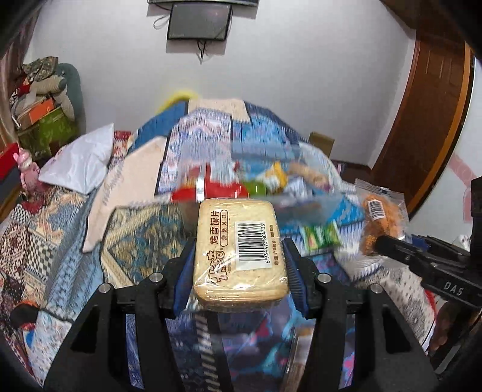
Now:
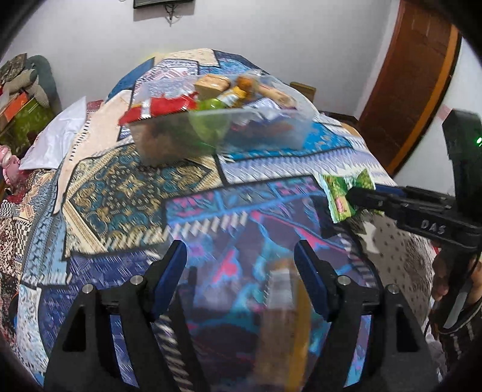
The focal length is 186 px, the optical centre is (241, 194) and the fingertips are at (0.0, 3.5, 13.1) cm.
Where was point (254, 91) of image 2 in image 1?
[291, 172]
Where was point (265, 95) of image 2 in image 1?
[300, 174]
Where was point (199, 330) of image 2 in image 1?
[238, 375]
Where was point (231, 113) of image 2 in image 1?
[274, 200]
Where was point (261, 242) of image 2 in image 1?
[289, 311]
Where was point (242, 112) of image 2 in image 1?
[282, 199]
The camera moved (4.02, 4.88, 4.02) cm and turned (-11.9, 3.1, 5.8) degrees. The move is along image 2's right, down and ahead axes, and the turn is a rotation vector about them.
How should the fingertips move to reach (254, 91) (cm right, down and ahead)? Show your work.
Same point in image 1: (291, 172)
Lens distortion: too large to triangulate
Depth ≈ 26.4 cm
Right of the camera ≈ 2.0 cm
Down from the camera ≈ -16.4 cm
Offset = (right, down, depth) - fingertips = (2.0, -16.4, 26.4) - (0.0, 3.5, 13.1) = (2.0, -19.9, 13.3) cm
Is that point where the fingertips would close? no
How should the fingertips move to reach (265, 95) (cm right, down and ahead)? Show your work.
Same point in image 1: (300, 174)
Lens distortion: too large to triangulate
Depth ≈ 26.1 cm
Right of the camera ≈ 3.8 cm
Down from the camera ≈ -15.7 cm
Offset = (right, down, depth) - fingertips = (3.8, -15.7, 26.1) - (0.0, 3.5, 13.1) = (3.8, -19.2, 13.0) cm
Is that point where the fingertips would close? no
